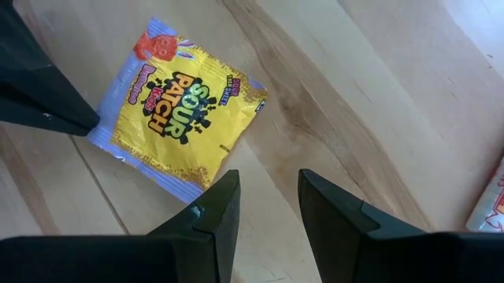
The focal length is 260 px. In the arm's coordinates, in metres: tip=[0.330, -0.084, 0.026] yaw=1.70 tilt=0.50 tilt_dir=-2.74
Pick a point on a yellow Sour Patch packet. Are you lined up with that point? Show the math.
Yellow Sour Patch packet: pixel (193, 101)
Going straight down, the gripper lands at: (278, 181)
Offset right in the image: about -0.046 m
Offset up in the image: about 0.043 m
Image right, in the arm's axes = (cos(yaw), sin(yaw)) = (cos(1.70), sin(1.70)) = (-0.129, 0.992)
Image up, in the arm's axes = (-sin(yaw), cos(yaw)) = (-0.992, -0.129)
Move = offset right * image right + offset up * image up = -0.046 * (-0.129, 0.992) + 0.043 * (-0.992, -0.129) = (-0.037, -0.051) m
New position = tip + move = (0.330, -0.084) + (-0.037, -0.051) = (0.293, -0.135) m
Length of the move = sqrt((-0.037)^2 + (-0.051)^2) = 0.063 m
Lined up (within 0.02 m)? 0.063 >= 0.02, so no
